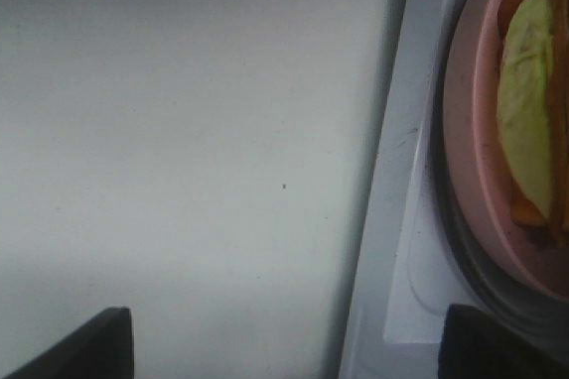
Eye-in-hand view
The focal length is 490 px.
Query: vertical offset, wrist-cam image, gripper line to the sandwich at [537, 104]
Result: 3.3cm up
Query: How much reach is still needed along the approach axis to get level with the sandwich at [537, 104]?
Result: 15.3cm
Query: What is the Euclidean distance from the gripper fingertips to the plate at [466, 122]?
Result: 14.3cm
